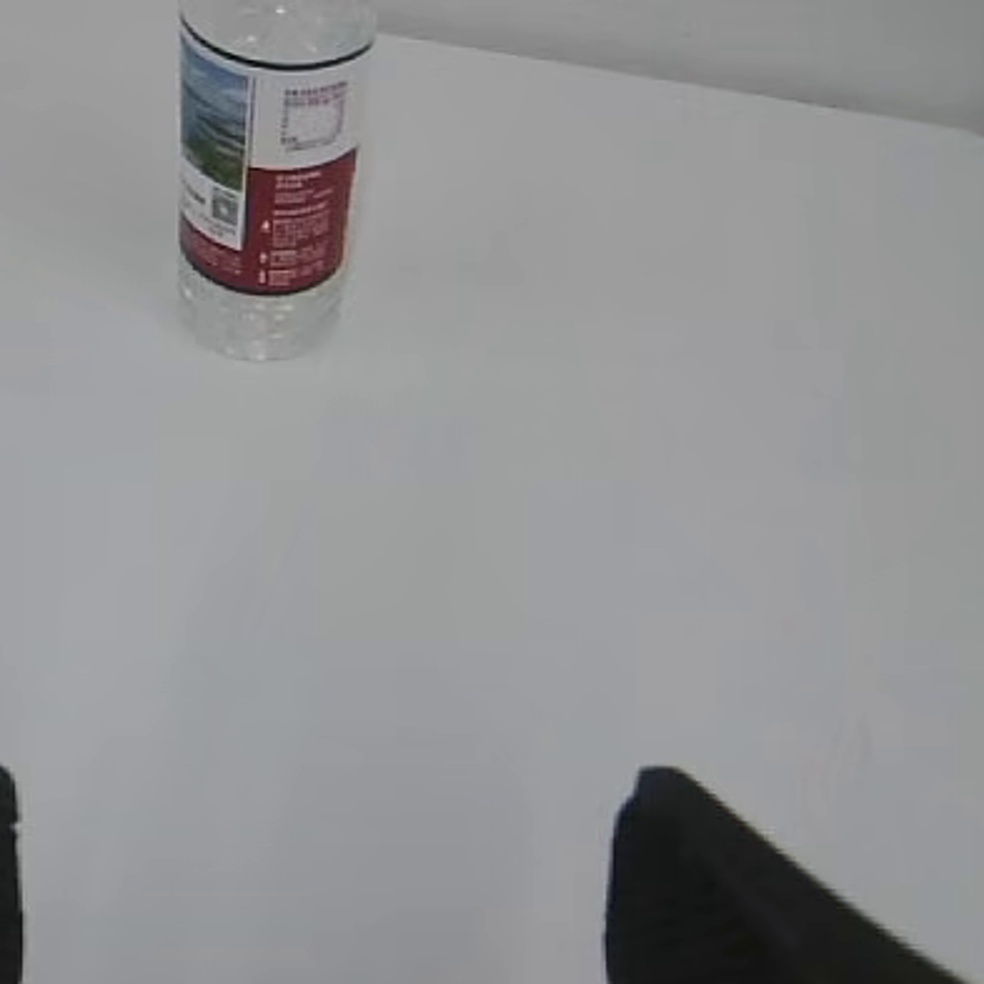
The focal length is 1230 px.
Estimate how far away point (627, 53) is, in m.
0.62
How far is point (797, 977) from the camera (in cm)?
8.3
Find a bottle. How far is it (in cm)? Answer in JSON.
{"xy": [274, 68], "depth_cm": 37.0}
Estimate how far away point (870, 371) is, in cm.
48.5
